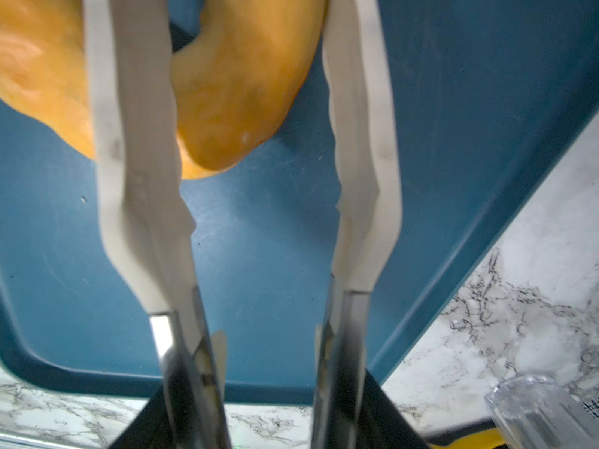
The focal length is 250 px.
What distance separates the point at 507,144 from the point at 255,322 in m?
0.164

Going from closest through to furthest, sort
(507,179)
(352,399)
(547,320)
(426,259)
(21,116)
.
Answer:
(352,399) → (21,116) → (507,179) → (426,259) → (547,320)

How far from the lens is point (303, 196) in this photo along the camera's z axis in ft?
0.407

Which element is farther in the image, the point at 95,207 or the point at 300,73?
the point at 95,207

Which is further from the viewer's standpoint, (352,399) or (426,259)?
(426,259)

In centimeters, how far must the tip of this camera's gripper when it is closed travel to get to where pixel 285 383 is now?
13.9

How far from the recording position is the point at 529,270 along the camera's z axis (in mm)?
190

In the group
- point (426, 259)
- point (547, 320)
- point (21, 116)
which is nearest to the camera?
point (21, 116)

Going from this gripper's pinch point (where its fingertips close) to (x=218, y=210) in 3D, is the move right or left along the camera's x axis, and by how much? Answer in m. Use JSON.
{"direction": "left", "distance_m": 0.028}

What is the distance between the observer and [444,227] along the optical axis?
15.0 centimetres

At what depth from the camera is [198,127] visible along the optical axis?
0.240 ft

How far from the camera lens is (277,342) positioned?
182 millimetres

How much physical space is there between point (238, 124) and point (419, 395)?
0.295m

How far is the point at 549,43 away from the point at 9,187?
0.233m

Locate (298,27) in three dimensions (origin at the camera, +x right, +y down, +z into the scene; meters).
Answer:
(-0.001, -0.052, 0.069)

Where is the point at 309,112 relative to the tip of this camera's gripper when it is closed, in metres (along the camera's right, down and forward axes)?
(0.015, -0.091, 0.009)

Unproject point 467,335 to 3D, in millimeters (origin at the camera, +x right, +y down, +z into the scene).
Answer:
(133, 83, 222)

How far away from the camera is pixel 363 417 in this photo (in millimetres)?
72

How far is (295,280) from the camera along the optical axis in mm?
153

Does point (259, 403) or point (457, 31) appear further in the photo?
point (259, 403)

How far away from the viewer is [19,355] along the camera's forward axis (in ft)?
0.489

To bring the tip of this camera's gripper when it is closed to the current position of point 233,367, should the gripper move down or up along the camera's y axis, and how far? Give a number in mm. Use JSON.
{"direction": "down", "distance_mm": 55}

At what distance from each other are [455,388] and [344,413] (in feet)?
0.873

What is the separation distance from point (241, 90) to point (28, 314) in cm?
18.5

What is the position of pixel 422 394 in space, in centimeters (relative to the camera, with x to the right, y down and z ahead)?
(11.7, 15.4, 26.5)

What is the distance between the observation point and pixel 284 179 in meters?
0.118

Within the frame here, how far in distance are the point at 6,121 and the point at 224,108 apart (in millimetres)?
95
